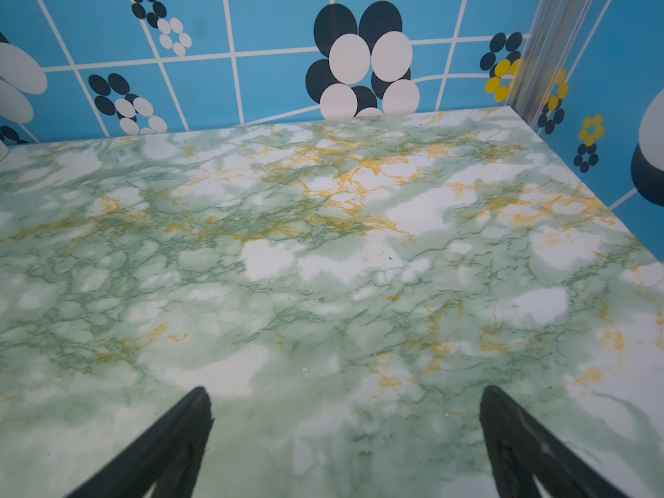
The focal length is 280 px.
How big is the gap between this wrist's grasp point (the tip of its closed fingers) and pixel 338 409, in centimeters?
7.8

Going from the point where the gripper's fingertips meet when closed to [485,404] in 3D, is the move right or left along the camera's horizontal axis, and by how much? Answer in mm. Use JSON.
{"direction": "right", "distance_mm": 45}

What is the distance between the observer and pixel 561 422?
150 millimetres

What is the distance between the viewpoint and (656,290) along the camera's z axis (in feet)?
0.62

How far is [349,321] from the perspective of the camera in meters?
0.20

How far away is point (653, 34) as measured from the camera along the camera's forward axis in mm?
238

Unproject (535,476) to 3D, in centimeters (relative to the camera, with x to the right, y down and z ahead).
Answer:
(4.8, 5.0, 6.5)

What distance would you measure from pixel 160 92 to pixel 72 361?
1.120 ft

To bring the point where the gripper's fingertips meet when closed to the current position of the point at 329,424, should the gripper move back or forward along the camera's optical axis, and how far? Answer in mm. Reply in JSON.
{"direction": "forward", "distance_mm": 64}

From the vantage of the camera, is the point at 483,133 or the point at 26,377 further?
the point at 483,133

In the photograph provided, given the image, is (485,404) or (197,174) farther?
(197,174)

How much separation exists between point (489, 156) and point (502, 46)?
6.81 inches

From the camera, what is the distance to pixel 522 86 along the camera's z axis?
37.1cm

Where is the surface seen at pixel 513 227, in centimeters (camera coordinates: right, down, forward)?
(15.8, -1.8, 23.6)

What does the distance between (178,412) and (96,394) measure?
14.8 cm

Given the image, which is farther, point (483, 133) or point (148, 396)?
point (483, 133)

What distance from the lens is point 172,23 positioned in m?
0.34

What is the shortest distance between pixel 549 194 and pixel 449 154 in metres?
0.10

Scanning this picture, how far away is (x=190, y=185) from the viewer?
0.31m

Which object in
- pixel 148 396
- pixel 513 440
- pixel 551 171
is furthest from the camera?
pixel 551 171

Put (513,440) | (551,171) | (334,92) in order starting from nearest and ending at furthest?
(513,440) → (551,171) → (334,92)

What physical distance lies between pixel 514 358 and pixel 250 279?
0.19m

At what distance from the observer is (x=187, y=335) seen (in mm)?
200

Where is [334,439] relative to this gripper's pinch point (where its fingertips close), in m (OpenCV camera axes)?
(-0.001, 0.050, 0.059)

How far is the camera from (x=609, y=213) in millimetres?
237

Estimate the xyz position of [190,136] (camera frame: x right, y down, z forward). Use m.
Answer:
(-0.187, -0.141, 0.374)

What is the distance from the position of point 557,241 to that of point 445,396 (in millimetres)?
160
